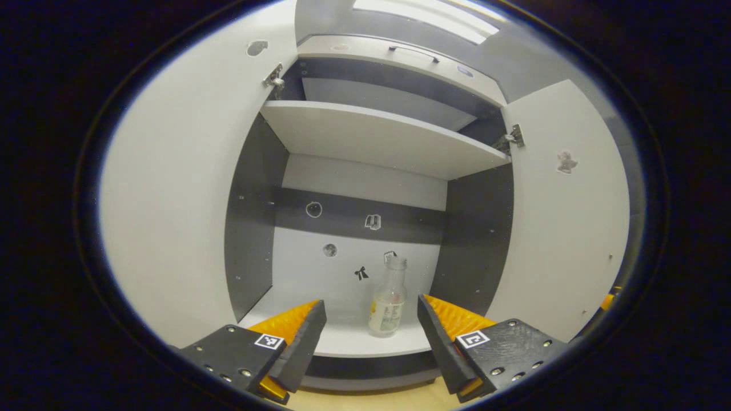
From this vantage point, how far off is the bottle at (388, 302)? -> approx. 29.8 centimeters
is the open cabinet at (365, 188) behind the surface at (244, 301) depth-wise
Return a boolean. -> true
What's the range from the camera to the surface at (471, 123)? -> approx. 42.6 centimeters
